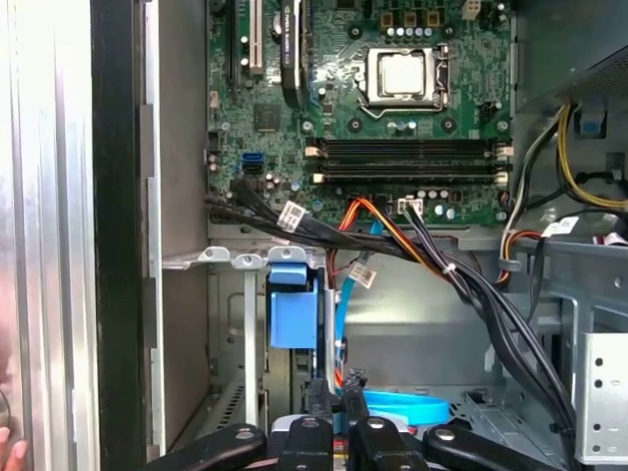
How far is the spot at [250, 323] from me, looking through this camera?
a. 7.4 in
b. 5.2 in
a. 7.4 in
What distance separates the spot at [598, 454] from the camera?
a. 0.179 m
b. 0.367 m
a. 0.179 m
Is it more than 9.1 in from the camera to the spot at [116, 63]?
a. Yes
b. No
b. No
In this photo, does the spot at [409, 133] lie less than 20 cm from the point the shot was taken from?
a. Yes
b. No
b. No
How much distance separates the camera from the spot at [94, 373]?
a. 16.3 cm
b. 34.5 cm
b. 34.5 cm
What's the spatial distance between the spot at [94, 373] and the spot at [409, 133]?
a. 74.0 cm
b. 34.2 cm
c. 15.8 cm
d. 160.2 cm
b. 34.2 cm
